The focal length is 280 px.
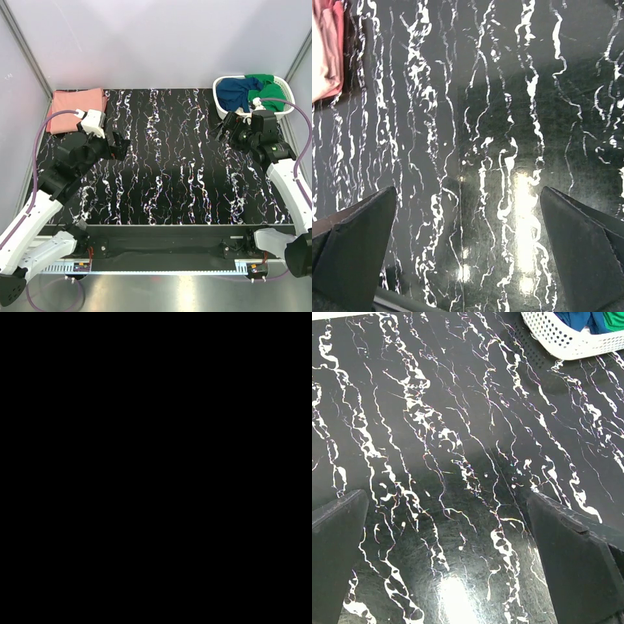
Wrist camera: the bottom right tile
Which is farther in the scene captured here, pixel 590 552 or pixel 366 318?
pixel 366 318

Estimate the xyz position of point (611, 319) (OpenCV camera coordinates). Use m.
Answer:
(0.310, -0.322, 0.623)

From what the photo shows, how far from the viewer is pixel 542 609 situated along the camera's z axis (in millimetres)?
405

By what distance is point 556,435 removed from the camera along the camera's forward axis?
0.541m

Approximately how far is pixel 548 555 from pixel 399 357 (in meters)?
0.514

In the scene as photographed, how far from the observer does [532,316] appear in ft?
1.999

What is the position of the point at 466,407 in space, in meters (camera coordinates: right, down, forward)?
(-0.003, -0.112, 0.524)

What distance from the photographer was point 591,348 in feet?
1.986

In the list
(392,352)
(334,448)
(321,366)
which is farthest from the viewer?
(392,352)

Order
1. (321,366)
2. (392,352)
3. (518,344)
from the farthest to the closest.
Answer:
(518,344) > (392,352) > (321,366)

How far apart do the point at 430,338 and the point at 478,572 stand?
461 millimetres

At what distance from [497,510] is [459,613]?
0.159 meters

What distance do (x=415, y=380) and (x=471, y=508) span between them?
0.264 metres

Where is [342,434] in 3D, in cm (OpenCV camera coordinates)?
(-20.3, -5.4, 44.7)

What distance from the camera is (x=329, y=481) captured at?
41.1 centimetres

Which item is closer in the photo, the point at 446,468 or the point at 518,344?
the point at 446,468

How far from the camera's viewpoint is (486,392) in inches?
21.58

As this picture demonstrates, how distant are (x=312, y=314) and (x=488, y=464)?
0.446m

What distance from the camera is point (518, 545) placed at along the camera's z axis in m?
0.436

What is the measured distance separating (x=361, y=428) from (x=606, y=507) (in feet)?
1.431

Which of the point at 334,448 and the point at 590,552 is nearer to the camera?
the point at 590,552

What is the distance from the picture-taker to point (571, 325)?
0.598 m

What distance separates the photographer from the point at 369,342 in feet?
1.768
